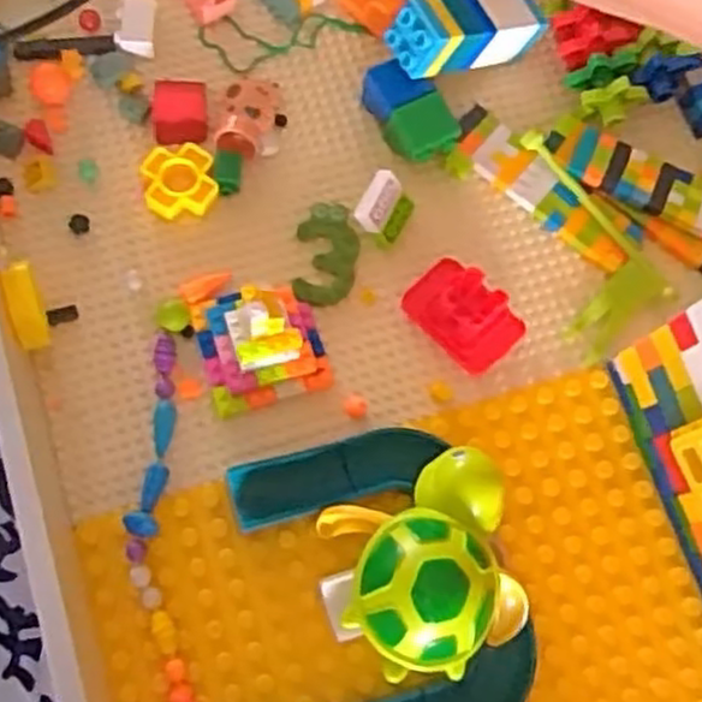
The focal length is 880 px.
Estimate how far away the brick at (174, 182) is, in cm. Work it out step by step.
Edges: (140, 182), (217, 182)
True size ≈ 4.4 cm
Size in pixels = 217 - 140 = 77 px
Depth = focal length × true size / size in pixels = 880 × 4.4 / 77 = 50.3 cm
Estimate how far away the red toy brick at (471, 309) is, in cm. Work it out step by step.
Edges: (424, 272), (509, 353)
True size ≈ 6.5 cm
Size in pixels = √((509 - 424)² + (353 - 272)²) = 117 px
Depth = focal length × true size / size in pixels = 880 × 6.5 / 117 = 48.9 cm
